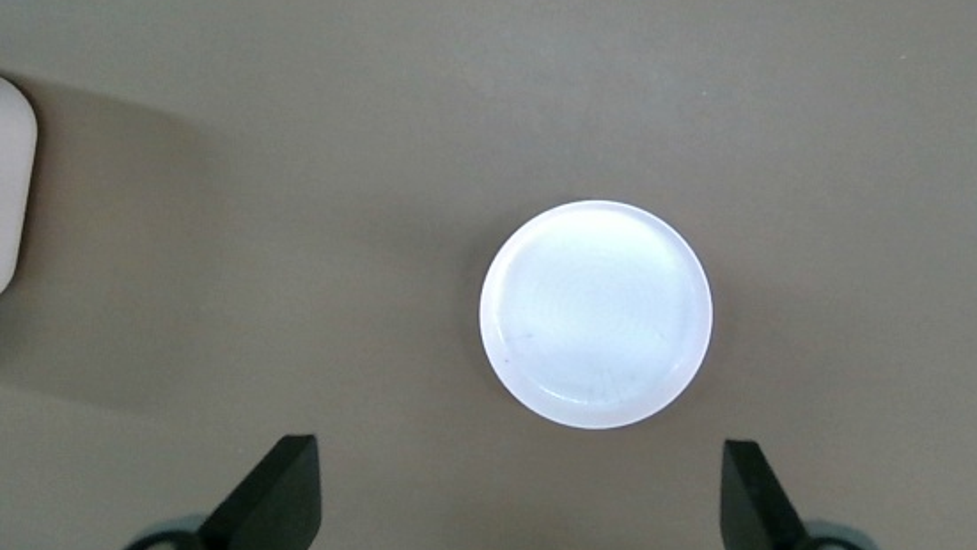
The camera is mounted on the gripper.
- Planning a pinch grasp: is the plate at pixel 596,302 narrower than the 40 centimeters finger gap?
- Yes
